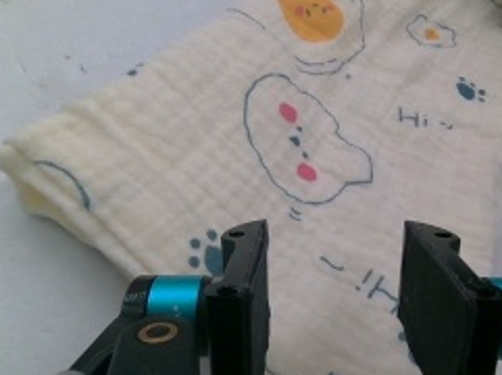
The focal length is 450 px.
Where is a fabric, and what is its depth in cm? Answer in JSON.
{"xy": [323, 117], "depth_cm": 18.2}
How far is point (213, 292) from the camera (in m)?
0.07
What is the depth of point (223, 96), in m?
0.16
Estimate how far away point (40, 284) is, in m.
0.12
